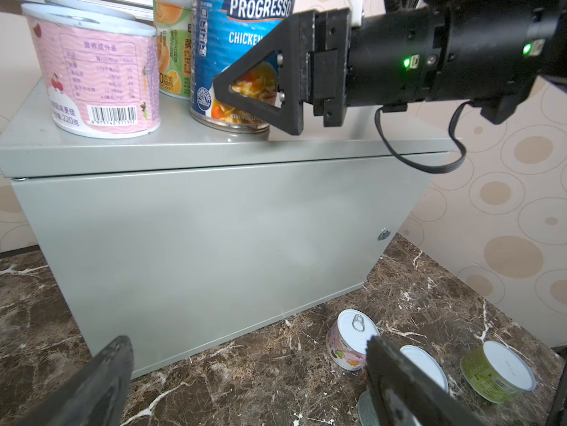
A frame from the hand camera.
How big is the gap between the gripper tips and the small round lock?
Answer:
approximately 43.3 centimetres
Along the direction of approach, how far does the blue Progresso soup can at (236, 55) lie ahead of the tips?
Answer:
approximately 15.2 centimetres
How far left/right, up/down and in/out from the fingertips is the pink can at (97, 74)?
Answer:
left 9.1 centimetres, then up 9.4 centimetres, then forward 10.4 centimetres
Which way, and how far, should the hand shift sideways to be centered on the green-labelled can at (174, 55)?
Answer:
left 7.5 centimetres
